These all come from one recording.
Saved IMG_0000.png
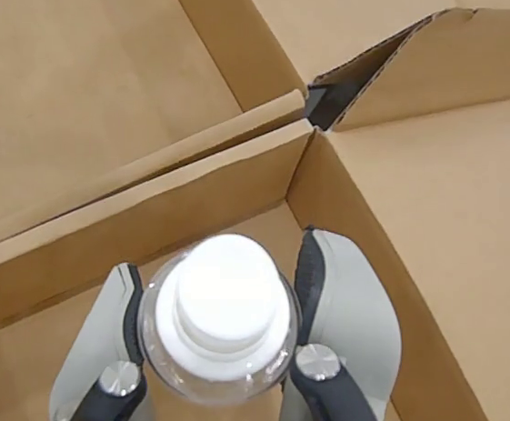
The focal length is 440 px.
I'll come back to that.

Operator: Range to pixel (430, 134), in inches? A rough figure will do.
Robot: 9 inches
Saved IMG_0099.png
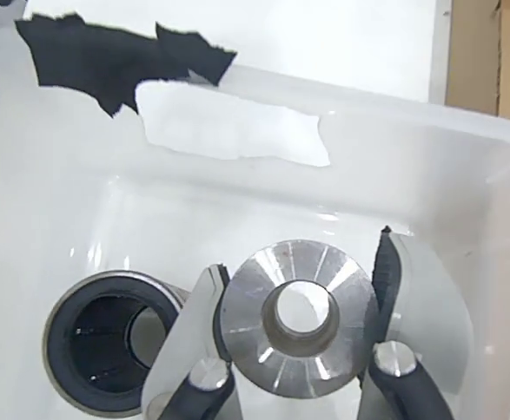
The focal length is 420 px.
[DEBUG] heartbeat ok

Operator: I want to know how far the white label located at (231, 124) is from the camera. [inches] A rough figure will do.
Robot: 7 inches
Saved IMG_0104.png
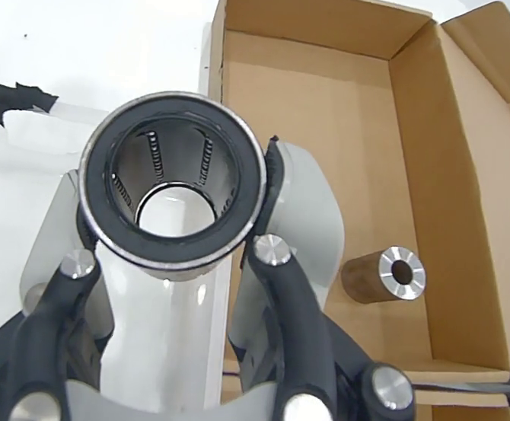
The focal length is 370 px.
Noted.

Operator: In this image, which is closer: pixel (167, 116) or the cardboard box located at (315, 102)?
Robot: pixel (167, 116)
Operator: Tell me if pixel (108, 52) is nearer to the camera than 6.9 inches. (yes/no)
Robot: no
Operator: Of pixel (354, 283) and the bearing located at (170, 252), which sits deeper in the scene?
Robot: pixel (354, 283)
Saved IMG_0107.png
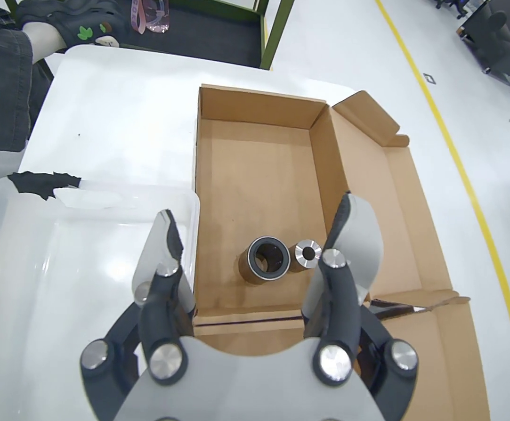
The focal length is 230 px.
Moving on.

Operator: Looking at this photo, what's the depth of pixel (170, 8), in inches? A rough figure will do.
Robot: 29 inches
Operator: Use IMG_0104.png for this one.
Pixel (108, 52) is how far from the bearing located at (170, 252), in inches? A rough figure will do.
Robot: 12 inches
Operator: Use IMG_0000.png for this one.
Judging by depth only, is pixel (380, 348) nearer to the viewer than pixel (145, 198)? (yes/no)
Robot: yes
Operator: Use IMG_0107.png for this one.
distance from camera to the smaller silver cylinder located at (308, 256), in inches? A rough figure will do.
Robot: 12 inches
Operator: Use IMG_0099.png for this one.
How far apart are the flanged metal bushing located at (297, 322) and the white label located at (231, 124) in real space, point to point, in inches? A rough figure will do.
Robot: 4 inches
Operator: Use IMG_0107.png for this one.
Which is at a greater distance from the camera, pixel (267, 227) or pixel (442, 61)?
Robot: pixel (442, 61)
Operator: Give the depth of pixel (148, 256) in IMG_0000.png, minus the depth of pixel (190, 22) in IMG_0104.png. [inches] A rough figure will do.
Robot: -5 inches
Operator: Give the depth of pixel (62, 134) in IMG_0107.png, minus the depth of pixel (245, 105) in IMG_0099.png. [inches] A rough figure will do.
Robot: 7 inches
